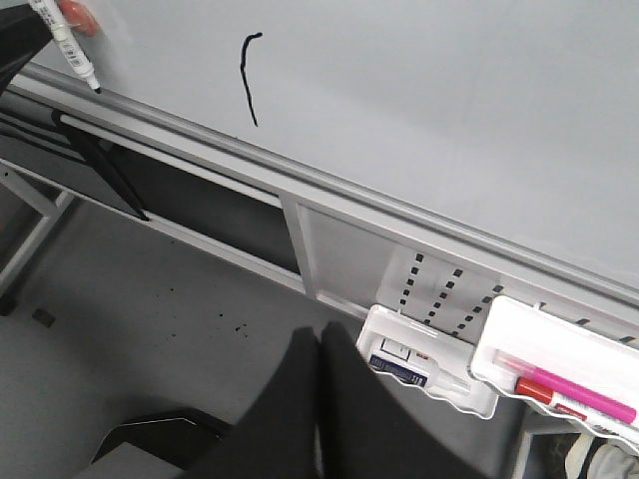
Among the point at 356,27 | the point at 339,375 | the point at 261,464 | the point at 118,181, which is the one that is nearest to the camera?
the point at 261,464

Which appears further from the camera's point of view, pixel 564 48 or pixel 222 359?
pixel 222 359

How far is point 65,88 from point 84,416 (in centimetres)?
90.1

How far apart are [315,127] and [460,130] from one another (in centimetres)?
10.7

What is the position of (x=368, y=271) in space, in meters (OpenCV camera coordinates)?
(0.055, 0.052, 0.591)

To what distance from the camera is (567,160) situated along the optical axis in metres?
0.270

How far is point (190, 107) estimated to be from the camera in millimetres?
404

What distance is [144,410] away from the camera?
113.4cm

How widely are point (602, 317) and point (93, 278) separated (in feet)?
3.917

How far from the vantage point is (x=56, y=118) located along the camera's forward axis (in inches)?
22.77

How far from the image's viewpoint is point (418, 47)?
0.248 meters

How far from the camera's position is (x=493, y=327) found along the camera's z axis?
1.547 ft

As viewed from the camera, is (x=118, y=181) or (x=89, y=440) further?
(x=89, y=440)

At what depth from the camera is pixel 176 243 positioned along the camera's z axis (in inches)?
51.15

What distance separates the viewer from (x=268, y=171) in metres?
0.457

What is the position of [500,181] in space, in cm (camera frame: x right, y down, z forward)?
(11.2, -3.0, 31.1)

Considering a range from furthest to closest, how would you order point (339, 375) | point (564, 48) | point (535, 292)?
point (535, 292) → point (564, 48) → point (339, 375)

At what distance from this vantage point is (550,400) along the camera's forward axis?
0.452m

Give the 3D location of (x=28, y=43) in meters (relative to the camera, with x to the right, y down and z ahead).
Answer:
(-0.195, -0.123, 0.326)

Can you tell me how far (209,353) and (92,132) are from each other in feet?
2.412

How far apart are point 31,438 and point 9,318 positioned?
0.308 metres

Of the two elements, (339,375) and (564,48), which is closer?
(339,375)

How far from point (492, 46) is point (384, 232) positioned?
0.758 ft
